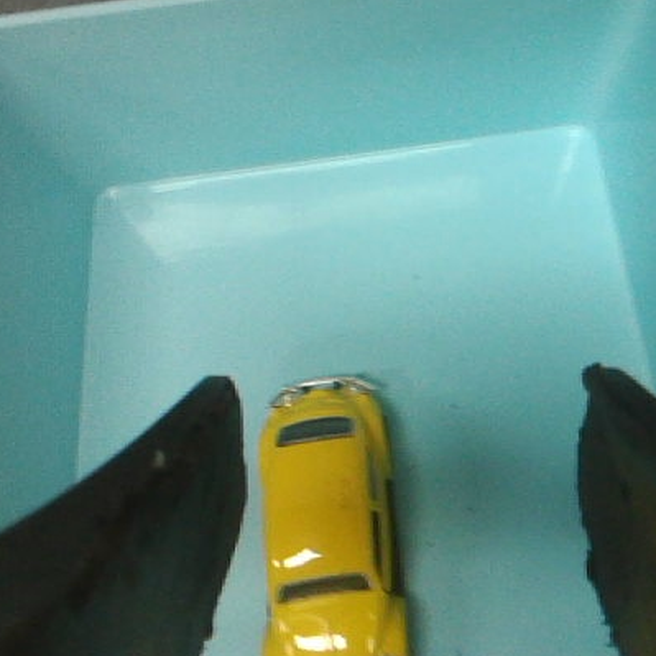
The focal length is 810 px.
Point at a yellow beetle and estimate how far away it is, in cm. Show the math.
Pixel: (334, 604)
Opposite edges: (264, 522), (391, 520)
Size in the image = sqrt((391 - 264)^2 + (522 - 520)^2) = 127 px
True size ≈ 4.0 cm
Depth = focal length * true size / size in the image = 810 * 4.0 / 127 = 25.5 cm
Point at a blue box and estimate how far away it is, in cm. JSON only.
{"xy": [451, 181], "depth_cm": 34.1}
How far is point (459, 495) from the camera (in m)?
0.292
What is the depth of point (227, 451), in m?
0.103
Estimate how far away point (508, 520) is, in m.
0.288
